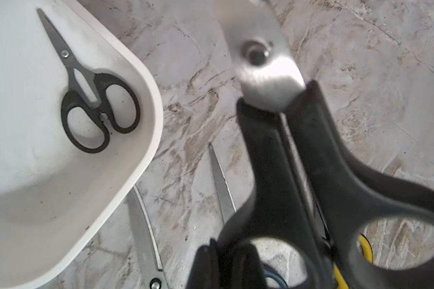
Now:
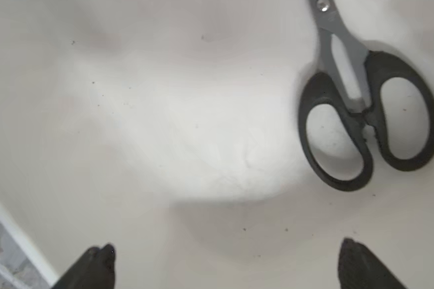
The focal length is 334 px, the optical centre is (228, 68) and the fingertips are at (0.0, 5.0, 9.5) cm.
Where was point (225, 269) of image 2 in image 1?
[31, 233]
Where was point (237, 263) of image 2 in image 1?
[39, 227]
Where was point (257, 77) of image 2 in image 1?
[33, 102]
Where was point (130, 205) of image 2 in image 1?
out of view
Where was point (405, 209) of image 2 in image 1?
[132, 155]
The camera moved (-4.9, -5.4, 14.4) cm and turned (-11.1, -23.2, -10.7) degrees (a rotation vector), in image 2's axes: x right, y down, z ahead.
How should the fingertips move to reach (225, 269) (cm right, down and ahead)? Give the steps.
Match in image 1: (31, 233)
Lens distortion: small
Without the rotation = (31, 233) rotated by (11.1, 23.2, 10.7) degrees = (175, 122)
Parallax in y = 122 - 269 = -147 px
Pixels from centre = 122 - 68 = 54 px
Depth = (focal length * move down - pixels from centre * move ahead) / parallax = (334 * (-5.4) - 54 * 14.4) / (-147) = (-1803.6 - 777.6) / (-147) = -2581.2 / (-147) = 17.6 cm
Right of the camera: about -0.1 cm
Down from the camera: about 9.9 cm
From the fingertips = (right, down, depth) - fingertips = (-0.1, 9.9, 17.6) - (0.0, 5.0, 9.5) = (-0.1, 4.9, 8.1) cm
Between the fingers? no
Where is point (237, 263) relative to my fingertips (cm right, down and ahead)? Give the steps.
Match in image 1: (39, 227)
Lens distortion: small
Without the rotation = (39, 227) rotated by (11.1, 23.2, 10.7) degrees = (181, 119)
Parallax in y = 119 - 263 = -144 px
Pixels from centre = 119 - 68 = 51 px
Depth = (focal length * move down - pixels from centre * move ahead) / parallax = (334 * (-5.4) - 51 * 14.4) / (-144) = (-1803.6 - 734.4) / (-144) = -2538 / (-144) = 17.6 cm
Right of the camera: about 0.5 cm
Down from the camera: about 9.6 cm
From the fingertips = (right, down, depth) - fingertips = (0.5, 9.6, 17.6) - (0.0, 5.0, 9.5) = (0.5, 4.6, 8.1) cm
Between the fingers? no
